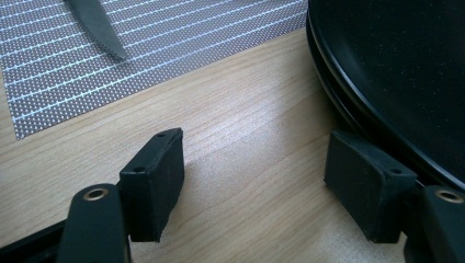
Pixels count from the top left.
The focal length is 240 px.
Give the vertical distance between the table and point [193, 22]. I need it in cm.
0.0 cm
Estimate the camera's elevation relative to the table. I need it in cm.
10.2 cm
